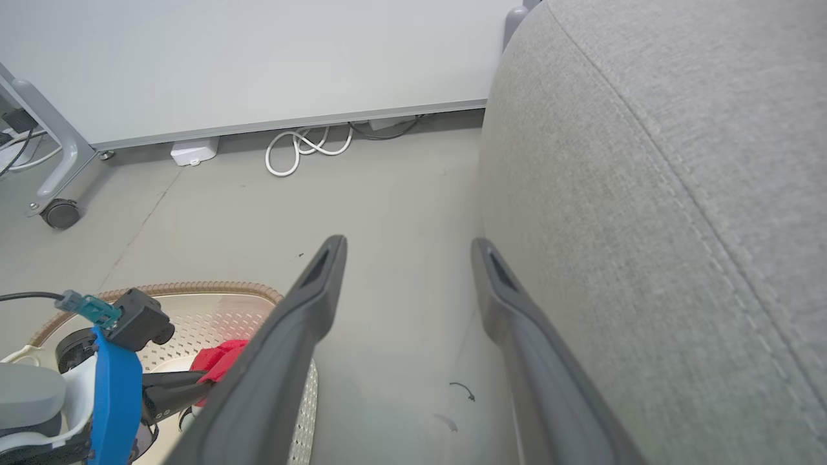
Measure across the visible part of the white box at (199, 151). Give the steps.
Actual size ≈ 9.9 cm
Edges: (171, 155), (217, 150)
Size in the image = √((217 − 171)² + (155 − 150)²) = 46 px
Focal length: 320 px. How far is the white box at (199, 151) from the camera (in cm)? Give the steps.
Depth = focal length × actual size / size in the image = 320 × 9.9 / 46 = 68.9 cm
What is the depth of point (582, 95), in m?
0.181
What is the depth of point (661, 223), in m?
0.119
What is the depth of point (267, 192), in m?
0.637
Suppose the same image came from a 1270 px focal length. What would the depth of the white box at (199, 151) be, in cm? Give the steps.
Depth = focal length × actual size / size in the image = 1270 × 9.9 / 46 = 273.3 cm
